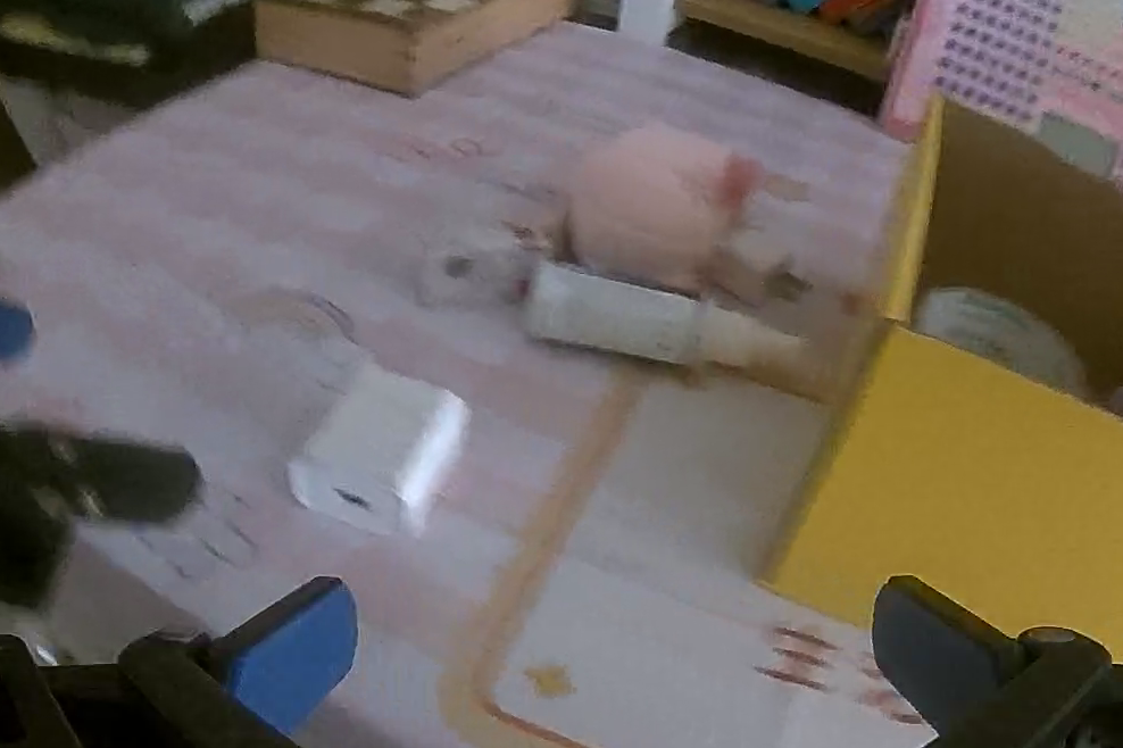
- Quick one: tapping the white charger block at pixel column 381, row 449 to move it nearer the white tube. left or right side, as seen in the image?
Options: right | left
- left
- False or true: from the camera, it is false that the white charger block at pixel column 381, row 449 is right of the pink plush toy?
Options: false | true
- true
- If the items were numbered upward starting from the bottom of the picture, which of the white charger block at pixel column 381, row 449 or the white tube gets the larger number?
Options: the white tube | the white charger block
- the white tube
